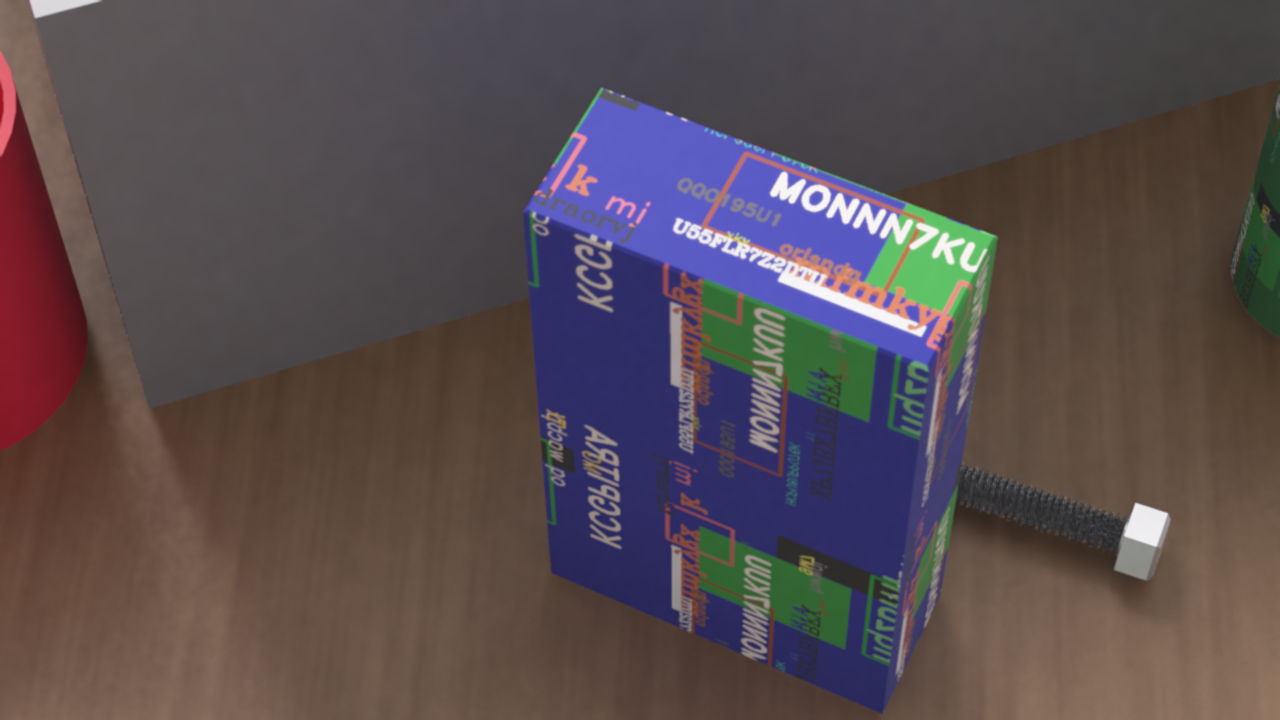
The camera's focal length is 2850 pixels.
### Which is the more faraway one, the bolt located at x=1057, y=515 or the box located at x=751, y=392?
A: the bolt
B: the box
A

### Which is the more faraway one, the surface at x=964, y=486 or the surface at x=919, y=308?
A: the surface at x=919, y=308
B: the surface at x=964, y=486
B

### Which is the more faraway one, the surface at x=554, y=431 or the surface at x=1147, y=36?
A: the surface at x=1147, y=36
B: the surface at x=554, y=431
A

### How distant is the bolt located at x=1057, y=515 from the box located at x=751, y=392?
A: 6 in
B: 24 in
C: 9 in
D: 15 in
A

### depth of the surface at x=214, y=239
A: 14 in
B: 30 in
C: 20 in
B

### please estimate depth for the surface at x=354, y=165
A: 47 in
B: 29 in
B

